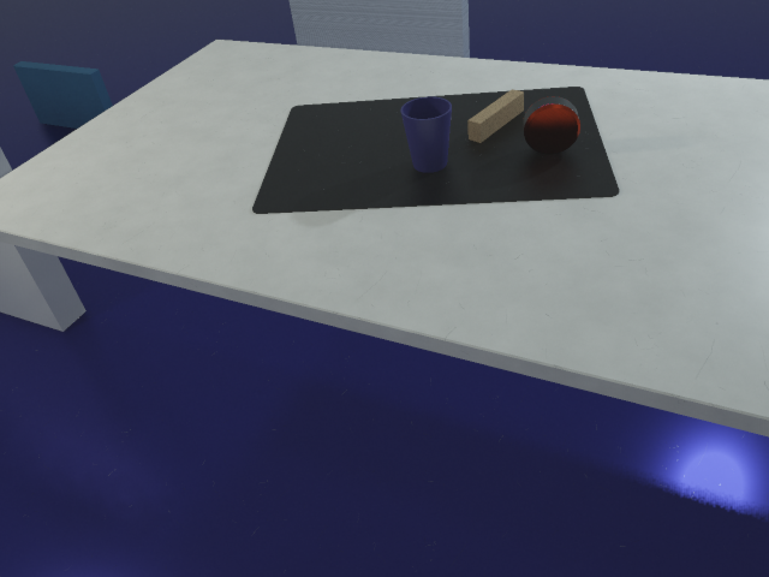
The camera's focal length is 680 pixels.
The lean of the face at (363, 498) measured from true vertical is 90 deg.
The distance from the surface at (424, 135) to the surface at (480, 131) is 14 centimeters.
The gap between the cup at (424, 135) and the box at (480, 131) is 6 centimeters.
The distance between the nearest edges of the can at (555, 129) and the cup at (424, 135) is 11 centimeters.
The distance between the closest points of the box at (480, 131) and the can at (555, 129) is 7 centimeters.
